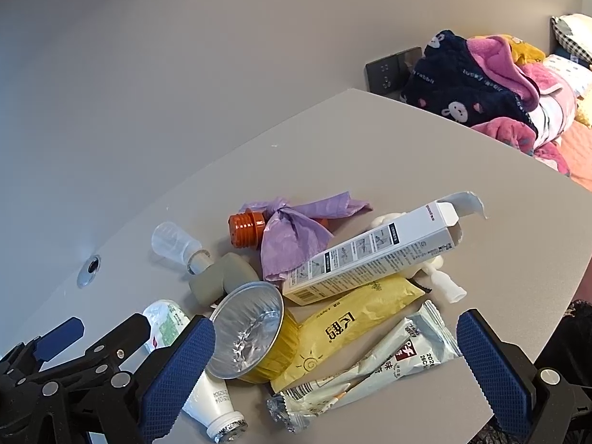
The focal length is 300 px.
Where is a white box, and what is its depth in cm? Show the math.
Position in the image: (374, 253)
Edge pixels: (373, 229), (393, 273)
Span in the image = √((393 - 373)² + (273 - 229)²) = 48 px
Physical span ≈ 3.7 cm
Distance from the camera = focal length × physical span / span in the image = 300 × 3.7 / 48 = 23.1 cm
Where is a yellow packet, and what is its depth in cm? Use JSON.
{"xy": [349, 327], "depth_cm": 21.4}
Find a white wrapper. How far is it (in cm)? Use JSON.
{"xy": [363, 370], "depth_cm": 19.5}
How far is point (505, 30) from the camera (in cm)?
74.9
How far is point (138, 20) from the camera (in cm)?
25.4
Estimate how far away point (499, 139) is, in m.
0.414
